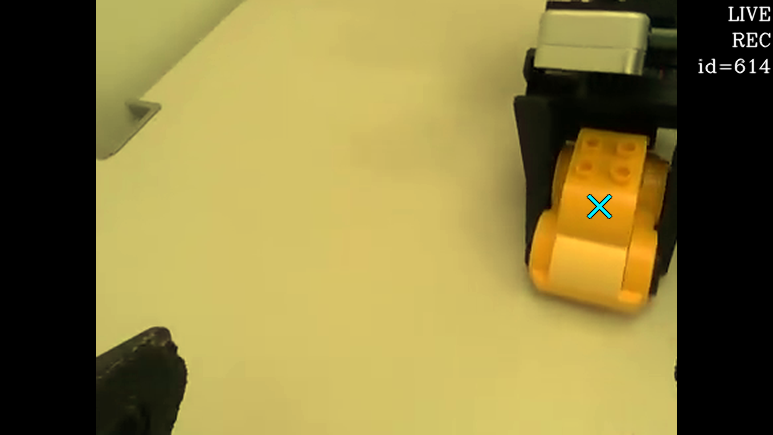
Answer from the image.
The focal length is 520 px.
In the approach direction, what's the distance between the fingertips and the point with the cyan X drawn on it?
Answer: To be level with the point with the cyan X drawn on it, the gripper must still advance 133 mm.
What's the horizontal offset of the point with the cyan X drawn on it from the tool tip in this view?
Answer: The off-center distance of the point with the cyan X drawn on it from the gripper centerline is 78 mm right.
